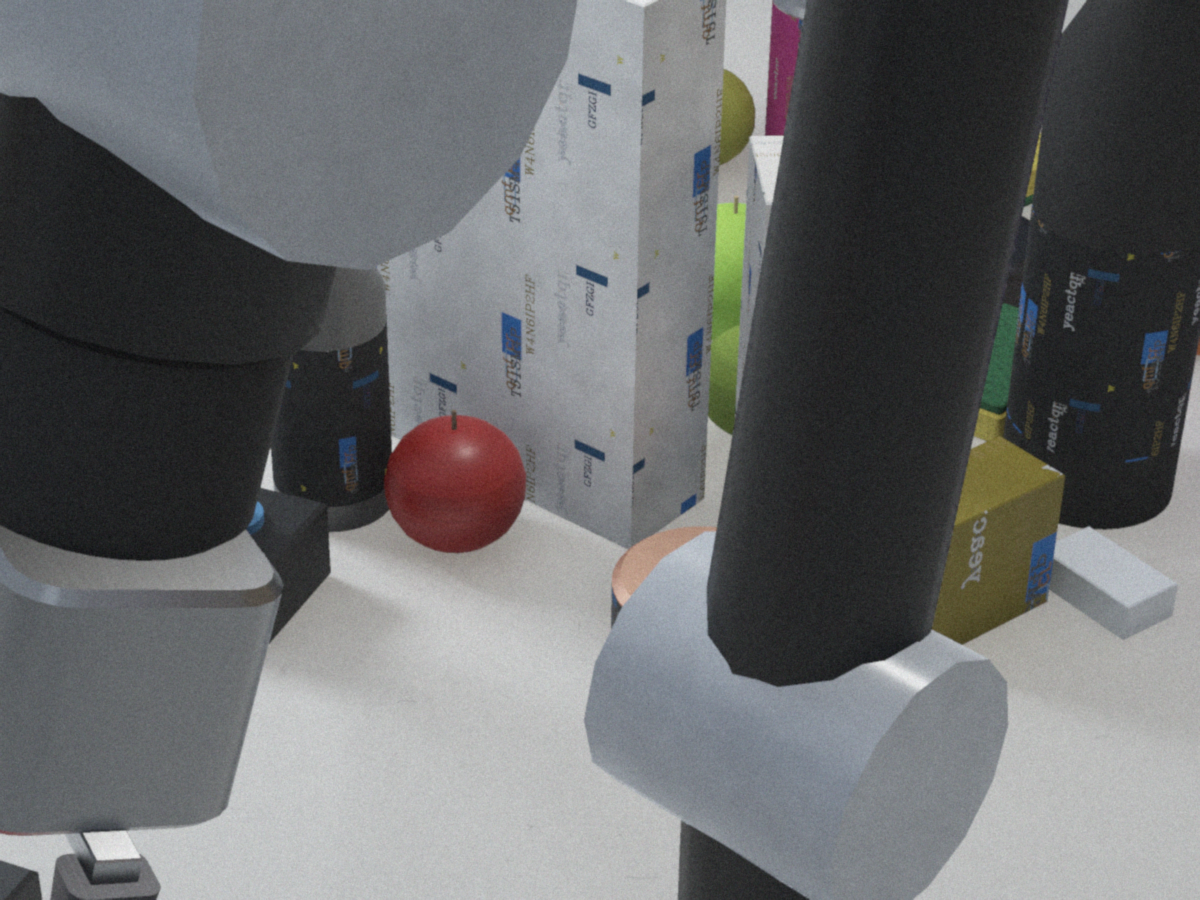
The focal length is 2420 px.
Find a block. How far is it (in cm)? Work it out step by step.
Pixel: (1110, 584)
Edges: (1055, 548), (1162, 620)
Size in the image = sqrt((1162 - 1055)^2 + (620 - 548)^2) = 129 px
Real size ≈ 6.0 cm
Depth = focal length * real size / size in the image = 2420 * 6.0 / 129 = 112.6 cm
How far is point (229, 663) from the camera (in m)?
0.477
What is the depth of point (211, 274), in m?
0.444
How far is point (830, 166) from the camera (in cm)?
67.8
